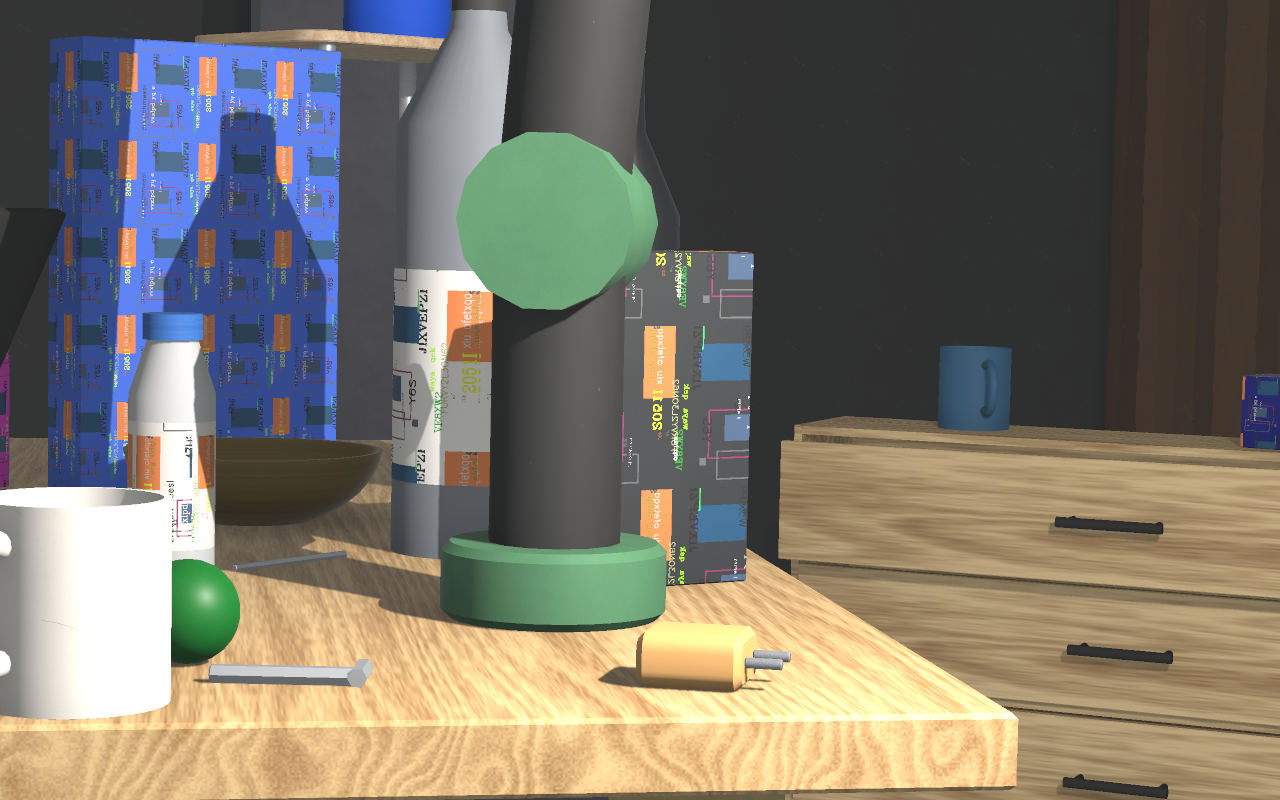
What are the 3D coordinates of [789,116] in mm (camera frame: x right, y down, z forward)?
(281, -532, 4934)

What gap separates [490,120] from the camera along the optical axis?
1395 mm

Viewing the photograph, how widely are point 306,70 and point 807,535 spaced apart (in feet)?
4.216

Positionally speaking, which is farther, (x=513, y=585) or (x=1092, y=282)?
(x=1092, y=282)

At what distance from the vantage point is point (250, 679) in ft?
3.385

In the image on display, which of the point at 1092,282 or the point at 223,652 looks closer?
the point at 223,652

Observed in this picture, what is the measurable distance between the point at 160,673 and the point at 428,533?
440mm

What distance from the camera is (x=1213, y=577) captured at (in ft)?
8.753

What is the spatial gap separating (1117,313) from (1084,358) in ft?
0.359

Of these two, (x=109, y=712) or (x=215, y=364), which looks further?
(x=215, y=364)

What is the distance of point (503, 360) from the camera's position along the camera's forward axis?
3.926ft

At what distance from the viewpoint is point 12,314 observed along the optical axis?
1.591 metres

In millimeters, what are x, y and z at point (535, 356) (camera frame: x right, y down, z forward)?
(-47, -20, 1186)

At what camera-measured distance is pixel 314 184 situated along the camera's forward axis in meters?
1.691

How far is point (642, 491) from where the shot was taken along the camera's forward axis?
1.315m

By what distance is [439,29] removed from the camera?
6.052 feet

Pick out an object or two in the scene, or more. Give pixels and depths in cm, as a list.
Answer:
- hex key (292, 674): 103.1 cm
- bottle (175, 429): 130.4 cm

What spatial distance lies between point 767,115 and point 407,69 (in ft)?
9.771
